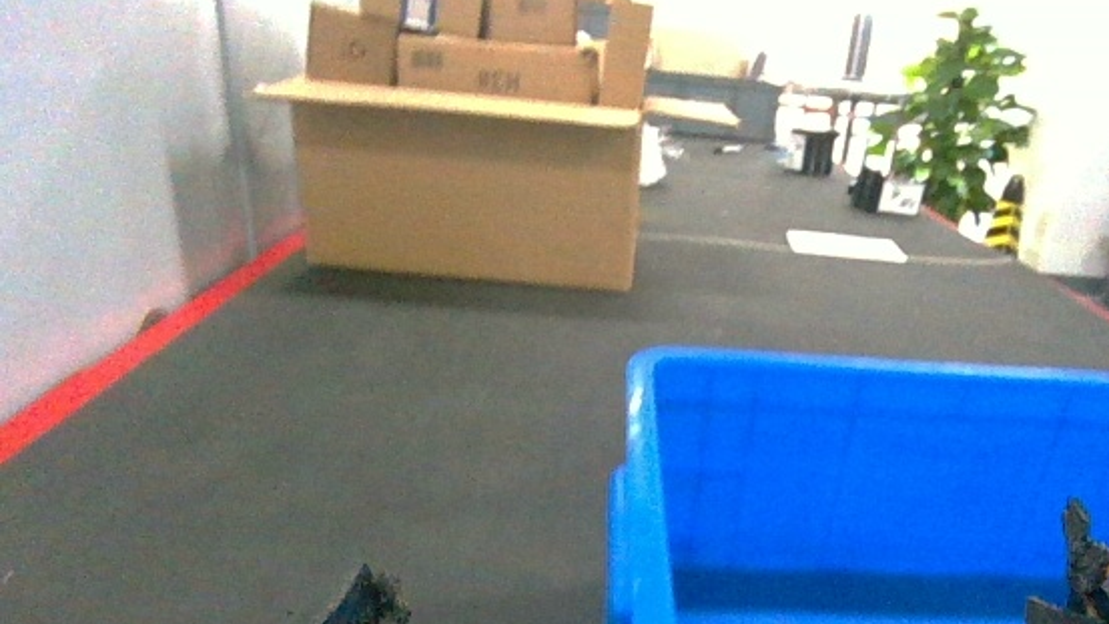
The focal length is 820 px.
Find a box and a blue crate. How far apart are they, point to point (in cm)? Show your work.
Box: at (444, 63), depth ≈ 104.8 cm
Blue crate: at (835, 528), depth ≈ 55.2 cm
Offset across the image ≈ 66.9 cm
Depth offset = 104.8 − 55.2 = 49.6 cm
Straight-line distance = √(offset across the image² + depth offset²) = √(66.9² + 49.6²) = 83.3 cm
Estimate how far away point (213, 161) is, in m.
1.031
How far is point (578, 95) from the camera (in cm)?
106.2
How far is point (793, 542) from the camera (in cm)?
55.6
